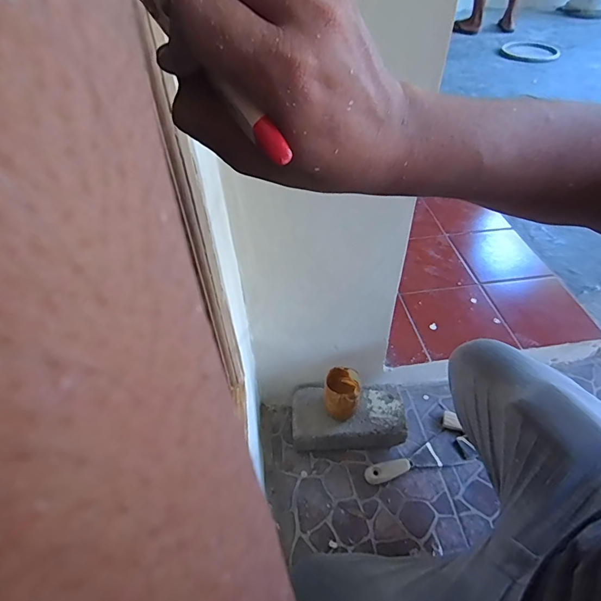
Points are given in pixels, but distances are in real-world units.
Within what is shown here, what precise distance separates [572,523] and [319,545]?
0.376 m

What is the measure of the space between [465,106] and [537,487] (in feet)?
1.456

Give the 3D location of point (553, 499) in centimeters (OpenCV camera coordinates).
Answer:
(27.9, 21.9, 44.9)

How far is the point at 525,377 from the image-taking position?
1.830 feet

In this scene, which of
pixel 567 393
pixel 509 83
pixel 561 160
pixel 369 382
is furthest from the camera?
pixel 509 83

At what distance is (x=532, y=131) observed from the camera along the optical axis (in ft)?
0.747

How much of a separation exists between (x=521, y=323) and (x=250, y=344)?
61.3cm

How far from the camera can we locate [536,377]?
0.550m

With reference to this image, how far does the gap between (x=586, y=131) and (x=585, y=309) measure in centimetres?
84.5

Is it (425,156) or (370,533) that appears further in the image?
(370,533)

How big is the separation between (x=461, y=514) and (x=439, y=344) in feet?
1.044

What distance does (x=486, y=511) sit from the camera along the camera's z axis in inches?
26.97

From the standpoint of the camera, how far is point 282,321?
2.211 feet

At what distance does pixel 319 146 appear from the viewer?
0.167 m

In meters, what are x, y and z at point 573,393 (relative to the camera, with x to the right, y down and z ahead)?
(0.347, 0.118, 0.518)

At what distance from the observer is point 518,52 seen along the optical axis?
2244mm

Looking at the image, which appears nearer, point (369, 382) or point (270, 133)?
point (270, 133)

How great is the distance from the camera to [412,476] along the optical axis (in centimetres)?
72.0

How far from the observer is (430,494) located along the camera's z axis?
0.700 m

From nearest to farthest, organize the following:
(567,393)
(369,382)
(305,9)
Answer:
1. (305,9)
2. (567,393)
3. (369,382)

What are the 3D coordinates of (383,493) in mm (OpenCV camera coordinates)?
(144, 333, 703)

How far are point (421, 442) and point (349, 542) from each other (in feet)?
0.729

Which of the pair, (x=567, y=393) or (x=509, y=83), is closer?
(x=567, y=393)
